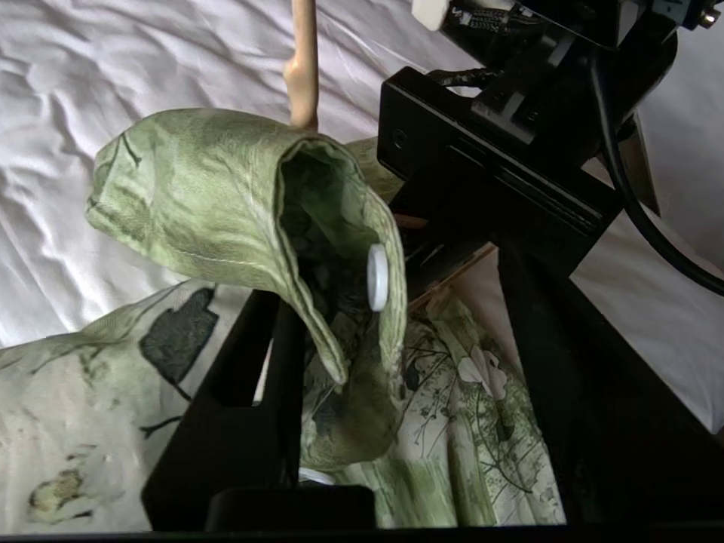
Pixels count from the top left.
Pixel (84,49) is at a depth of 47 centimetres.
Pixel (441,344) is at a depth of 41 centimetres.
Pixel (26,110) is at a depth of 42 centimetres.
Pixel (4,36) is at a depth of 45 centimetres.
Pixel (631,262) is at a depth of 50 centimetres.
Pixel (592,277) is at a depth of 48 centimetres.
